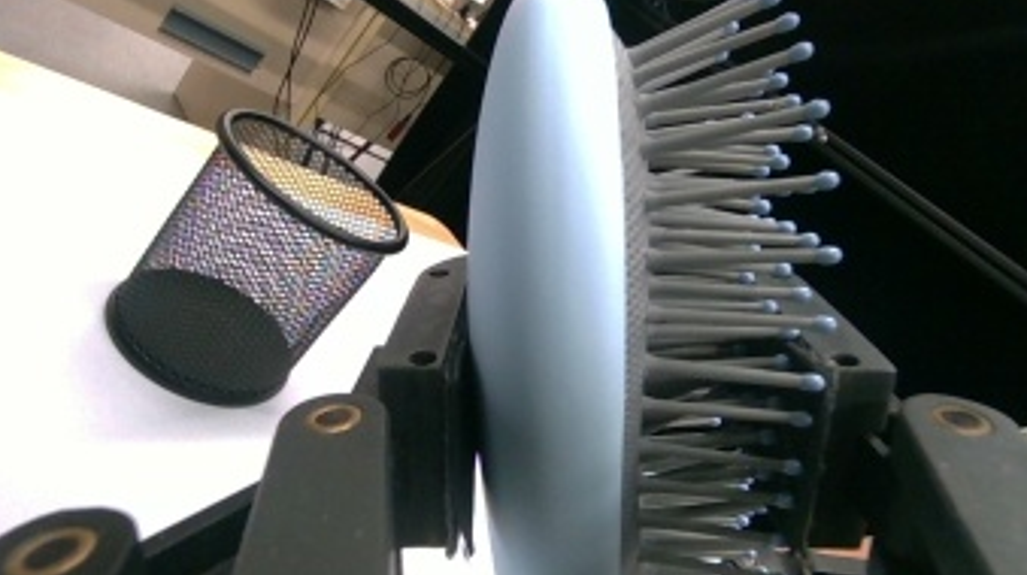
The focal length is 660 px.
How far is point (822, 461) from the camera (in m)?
0.082
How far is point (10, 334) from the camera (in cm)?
23.4
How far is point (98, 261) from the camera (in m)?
0.293
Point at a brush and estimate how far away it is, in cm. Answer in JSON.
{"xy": [634, 282], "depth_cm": 8.3}
